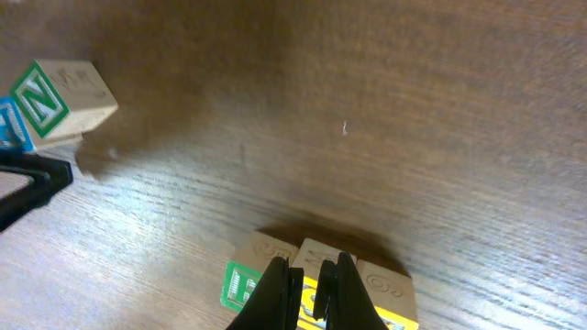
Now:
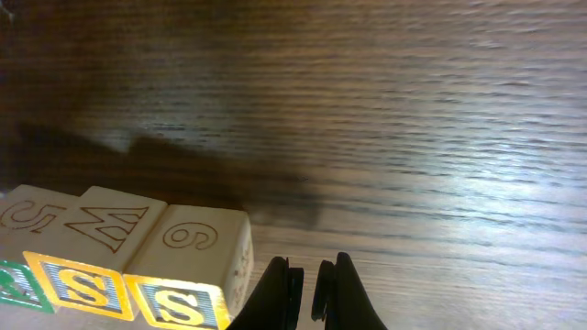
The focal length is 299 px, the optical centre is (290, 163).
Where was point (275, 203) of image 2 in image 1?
[438, 278]
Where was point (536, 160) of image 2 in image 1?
out of view
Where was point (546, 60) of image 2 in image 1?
out of view
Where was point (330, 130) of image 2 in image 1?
[500, 244]
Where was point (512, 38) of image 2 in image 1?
out of view
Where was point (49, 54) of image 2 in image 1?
[350, 154]
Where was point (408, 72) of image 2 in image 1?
[562, 228]
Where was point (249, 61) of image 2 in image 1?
[470, 195]
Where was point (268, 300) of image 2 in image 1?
on the gripper
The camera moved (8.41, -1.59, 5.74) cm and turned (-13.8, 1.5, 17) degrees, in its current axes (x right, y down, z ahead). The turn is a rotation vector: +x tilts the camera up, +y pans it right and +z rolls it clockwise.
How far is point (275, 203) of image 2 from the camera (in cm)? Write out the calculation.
Same point in image 1: (438, 278)
Lens distortion: small
With the camera's turn undone = (438, 278) rotated by (13.8, -1.5, -17) degrees = (438, 158)
Shift in x = 438 − 275 = 163 px
Pixels from centre = 438 − 290 = 148 px
Depth = (focal length × move right − pixels from centre × move ahead) ÷ shift = (299 × 8.41 − 148 × 5.74) ÷ 163 = (2514.59 − 849.52) ÷ 163 = 1665.07 ÷ 163 = 10.2 cm
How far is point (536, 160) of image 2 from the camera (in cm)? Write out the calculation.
Same point in image 1: out of view, so can't triangulate
Depth ≈ 8.0 cm
